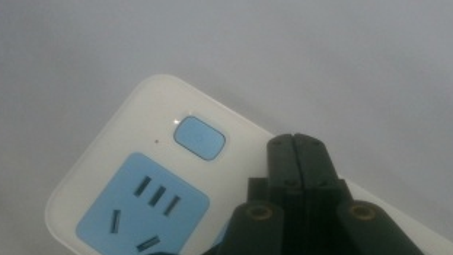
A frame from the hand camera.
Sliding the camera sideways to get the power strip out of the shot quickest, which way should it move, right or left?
right
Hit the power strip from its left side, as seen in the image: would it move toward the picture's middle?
yes
